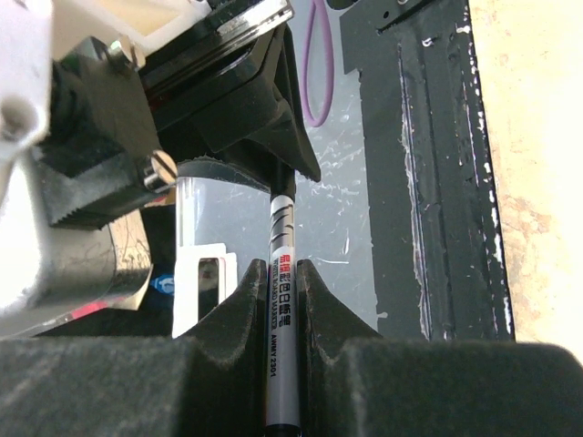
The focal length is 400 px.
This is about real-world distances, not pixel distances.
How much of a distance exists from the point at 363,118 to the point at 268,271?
280 millimetres

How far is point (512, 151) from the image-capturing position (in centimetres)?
26.8

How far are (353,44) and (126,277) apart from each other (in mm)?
382

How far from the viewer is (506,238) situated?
267mm

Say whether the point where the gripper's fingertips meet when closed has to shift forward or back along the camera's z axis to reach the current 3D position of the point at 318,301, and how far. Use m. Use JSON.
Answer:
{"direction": "back", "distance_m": 0.050}

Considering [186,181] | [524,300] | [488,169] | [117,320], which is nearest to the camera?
[524,300]

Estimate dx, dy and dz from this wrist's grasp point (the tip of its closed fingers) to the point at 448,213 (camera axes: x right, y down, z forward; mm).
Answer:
(122, -32, 152)

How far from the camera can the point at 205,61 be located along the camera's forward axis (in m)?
0.099

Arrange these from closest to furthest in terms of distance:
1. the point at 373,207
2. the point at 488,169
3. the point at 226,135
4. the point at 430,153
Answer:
1. the point at 226,135
2. the point at 488,169
3. the point at 430,153
4. the point at 373,207

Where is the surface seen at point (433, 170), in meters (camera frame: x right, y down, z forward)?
(0.111, -0.037, 0.312)

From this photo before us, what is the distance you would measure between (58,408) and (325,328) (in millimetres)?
58

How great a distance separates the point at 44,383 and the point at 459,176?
0.304 meters

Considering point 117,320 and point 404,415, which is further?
point 117,320

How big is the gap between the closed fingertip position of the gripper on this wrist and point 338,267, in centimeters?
24.4

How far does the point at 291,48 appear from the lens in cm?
18.4

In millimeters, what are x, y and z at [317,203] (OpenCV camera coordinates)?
(27, -16, 418)

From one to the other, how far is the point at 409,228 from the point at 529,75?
135mm

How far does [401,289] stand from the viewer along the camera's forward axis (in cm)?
32.7

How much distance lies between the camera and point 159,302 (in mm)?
1001

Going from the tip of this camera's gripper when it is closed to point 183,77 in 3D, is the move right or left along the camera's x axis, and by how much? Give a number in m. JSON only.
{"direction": "left", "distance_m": 0.024}

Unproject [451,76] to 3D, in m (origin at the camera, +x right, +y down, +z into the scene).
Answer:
(0.123, -0.110, 0.306)

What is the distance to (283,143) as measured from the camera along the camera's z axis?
15.7 cm

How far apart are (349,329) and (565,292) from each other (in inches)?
8.63

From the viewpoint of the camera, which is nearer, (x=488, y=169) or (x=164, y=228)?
(x=488, y=169)

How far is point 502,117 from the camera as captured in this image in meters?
0.275

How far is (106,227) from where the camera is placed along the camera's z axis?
6.3cm
